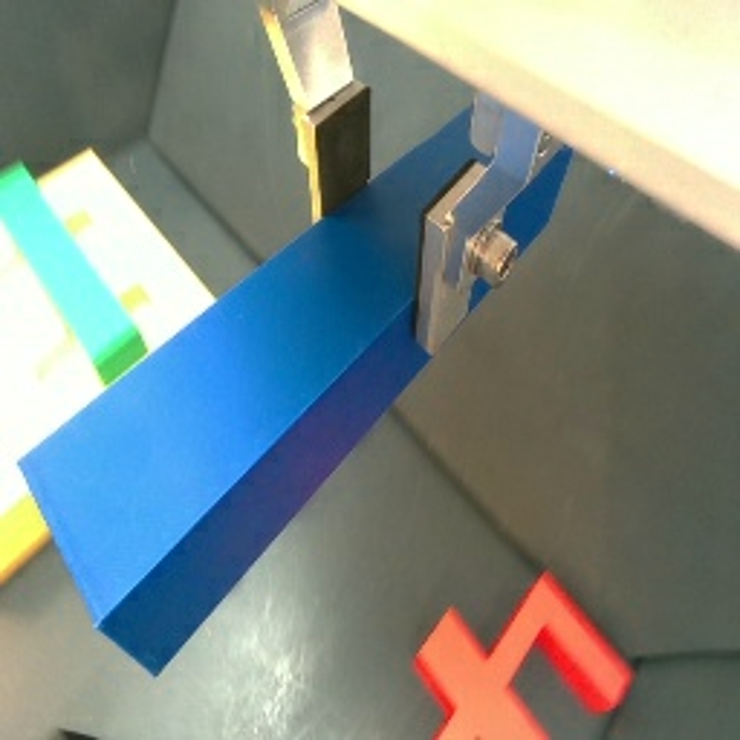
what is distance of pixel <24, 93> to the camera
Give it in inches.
The camera is 18.1 in from pixel <24, 93>.
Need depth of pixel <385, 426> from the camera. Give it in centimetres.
39.8 cm.
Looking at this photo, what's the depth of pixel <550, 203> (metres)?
0.188 m, roughly.
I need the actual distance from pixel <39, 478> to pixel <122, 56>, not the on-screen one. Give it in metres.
Approximately 0.543 m.
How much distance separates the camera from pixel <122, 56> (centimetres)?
Its depth is about 51.1 cm.
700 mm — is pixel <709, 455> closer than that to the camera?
yes
